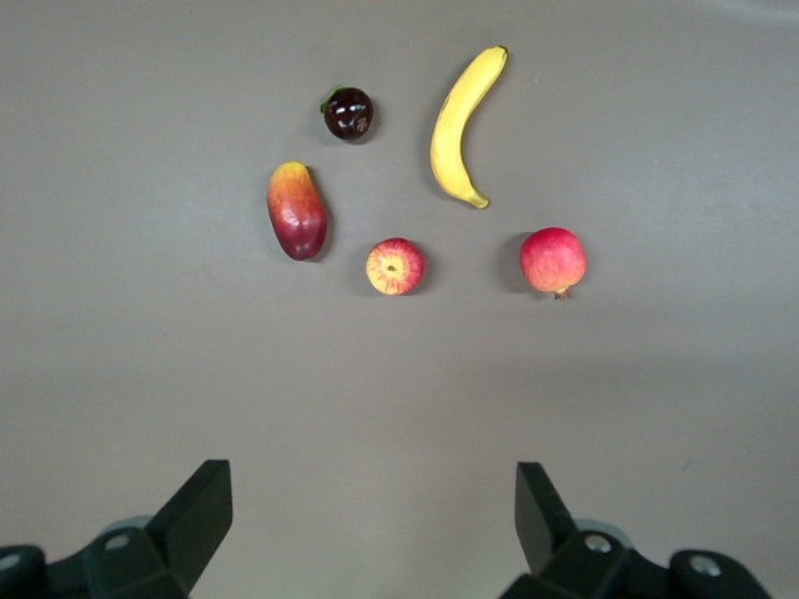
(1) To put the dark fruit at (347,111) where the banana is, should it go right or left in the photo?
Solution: Right
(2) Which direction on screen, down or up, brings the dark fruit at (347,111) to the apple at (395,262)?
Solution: Down
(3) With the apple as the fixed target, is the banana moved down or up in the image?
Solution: Down
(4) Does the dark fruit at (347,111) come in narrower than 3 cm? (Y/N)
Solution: N
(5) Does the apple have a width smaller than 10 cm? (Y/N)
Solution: Y
